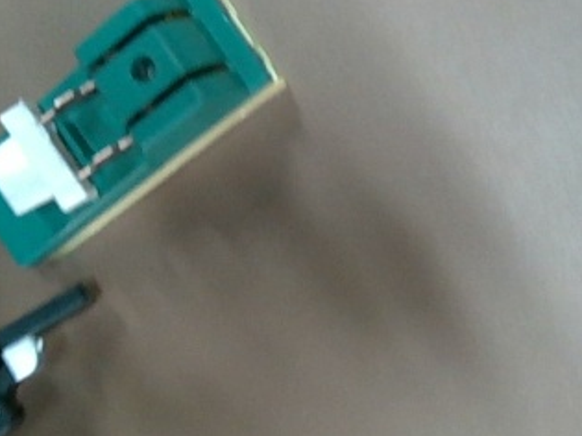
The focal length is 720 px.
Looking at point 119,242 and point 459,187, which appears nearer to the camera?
point 459,187

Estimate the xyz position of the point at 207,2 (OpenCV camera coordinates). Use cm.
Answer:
(-2.8, -7.3, 25.0)

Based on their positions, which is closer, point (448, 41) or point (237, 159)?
point (448, 41)

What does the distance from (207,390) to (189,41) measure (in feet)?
0.452

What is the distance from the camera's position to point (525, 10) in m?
0.252

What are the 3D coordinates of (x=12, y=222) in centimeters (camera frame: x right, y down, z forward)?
(-10.3, 0.2, 27.0)

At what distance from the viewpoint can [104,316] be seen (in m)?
0.297

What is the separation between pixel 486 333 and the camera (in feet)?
0.868

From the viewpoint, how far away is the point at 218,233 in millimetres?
283

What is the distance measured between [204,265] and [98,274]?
0.149 feet

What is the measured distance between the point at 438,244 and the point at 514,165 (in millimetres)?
40

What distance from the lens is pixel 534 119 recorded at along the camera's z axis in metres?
0.255

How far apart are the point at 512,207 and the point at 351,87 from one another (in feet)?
0.242

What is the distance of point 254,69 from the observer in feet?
0.823

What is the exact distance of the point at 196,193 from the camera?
28.3 centimetres

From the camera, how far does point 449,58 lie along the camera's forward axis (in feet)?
0.850

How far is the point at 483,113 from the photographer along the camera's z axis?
0.848 ft

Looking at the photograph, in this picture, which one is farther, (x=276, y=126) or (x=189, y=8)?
(x=276, y=126)

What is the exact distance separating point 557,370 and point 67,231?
189mm

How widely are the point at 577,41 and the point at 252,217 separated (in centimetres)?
13.4

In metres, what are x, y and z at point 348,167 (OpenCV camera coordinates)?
(0.022, -0.019, 0.270)
